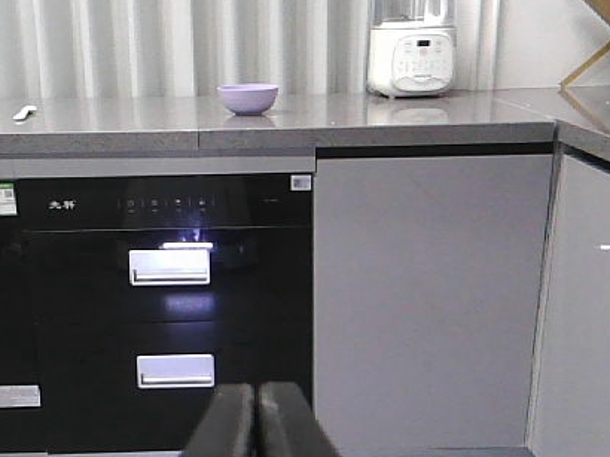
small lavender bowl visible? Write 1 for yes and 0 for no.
1
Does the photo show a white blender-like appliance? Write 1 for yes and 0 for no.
1
